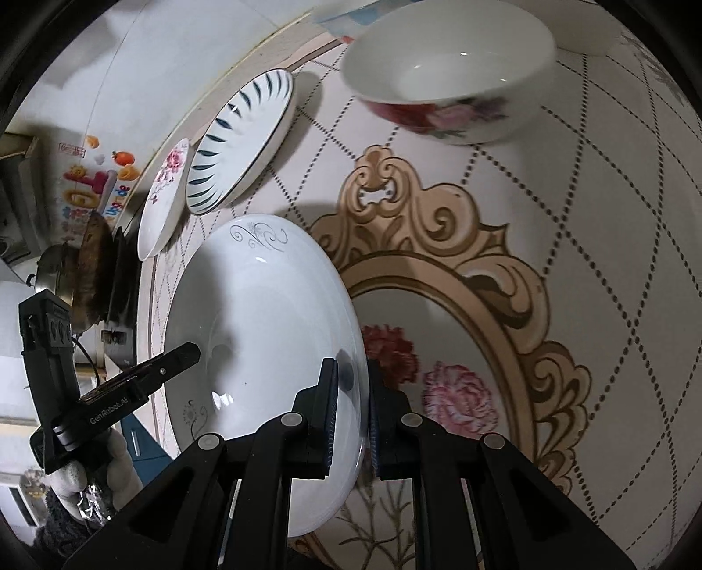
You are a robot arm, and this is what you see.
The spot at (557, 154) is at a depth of 97 mm.
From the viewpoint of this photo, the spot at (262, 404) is 168 mm away.
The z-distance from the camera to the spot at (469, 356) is 117 mm.
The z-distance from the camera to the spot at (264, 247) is 154 mm.
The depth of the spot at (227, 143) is 275 mm.
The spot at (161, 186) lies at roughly 383 mm from the camera.
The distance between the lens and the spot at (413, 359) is 132 mm.
